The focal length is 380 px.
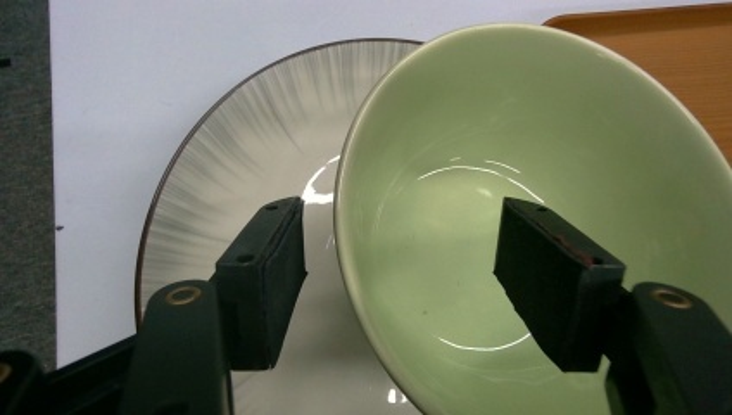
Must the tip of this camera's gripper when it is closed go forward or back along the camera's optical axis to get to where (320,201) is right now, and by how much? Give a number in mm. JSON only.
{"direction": "forward", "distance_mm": 41}

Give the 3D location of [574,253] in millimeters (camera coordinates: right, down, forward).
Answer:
(40, 9, 72)

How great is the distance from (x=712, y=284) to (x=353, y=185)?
0.371ft

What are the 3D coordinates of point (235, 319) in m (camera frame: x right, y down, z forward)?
(-0.024, 0.020, 0.068)

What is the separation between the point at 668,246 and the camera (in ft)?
0.408

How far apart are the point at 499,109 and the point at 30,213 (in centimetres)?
96.1

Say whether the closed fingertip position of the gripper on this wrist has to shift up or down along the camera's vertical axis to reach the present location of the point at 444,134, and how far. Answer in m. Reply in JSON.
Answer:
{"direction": "up", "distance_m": 0.035}

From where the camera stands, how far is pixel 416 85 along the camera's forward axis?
11.0 centimetres

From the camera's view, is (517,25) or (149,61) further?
(149,61)

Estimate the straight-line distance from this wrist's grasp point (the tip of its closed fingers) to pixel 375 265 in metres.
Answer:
0.027

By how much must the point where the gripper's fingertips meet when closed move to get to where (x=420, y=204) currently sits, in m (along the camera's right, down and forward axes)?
(0.012, -0.009, 0.037)

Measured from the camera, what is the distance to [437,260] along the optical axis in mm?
147

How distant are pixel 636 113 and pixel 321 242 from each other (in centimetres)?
11.9

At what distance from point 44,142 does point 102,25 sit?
2.812 feet

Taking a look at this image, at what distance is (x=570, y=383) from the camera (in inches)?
4.49

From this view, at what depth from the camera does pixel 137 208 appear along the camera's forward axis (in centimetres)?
14.8

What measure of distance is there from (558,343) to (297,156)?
115mm

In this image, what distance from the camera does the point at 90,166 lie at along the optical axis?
0.488 ft

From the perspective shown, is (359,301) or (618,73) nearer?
(359,301)

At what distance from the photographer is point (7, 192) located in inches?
29.98

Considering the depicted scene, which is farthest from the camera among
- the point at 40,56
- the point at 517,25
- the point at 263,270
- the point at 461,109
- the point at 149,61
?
the point at 40,56

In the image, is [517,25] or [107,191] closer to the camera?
[517,25]

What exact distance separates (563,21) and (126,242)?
236 mm

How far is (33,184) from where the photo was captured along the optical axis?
2.536 feet

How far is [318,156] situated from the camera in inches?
6.20

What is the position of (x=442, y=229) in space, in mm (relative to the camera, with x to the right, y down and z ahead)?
(31, 9, 151)

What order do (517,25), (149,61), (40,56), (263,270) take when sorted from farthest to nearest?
(40,56)
(149,61)
(517,25)
(263,270)
